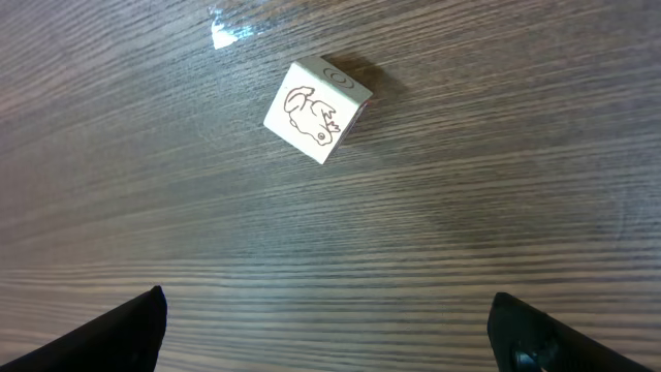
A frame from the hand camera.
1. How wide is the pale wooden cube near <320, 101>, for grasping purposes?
0.031 m
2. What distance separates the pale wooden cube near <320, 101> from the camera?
0.126 m
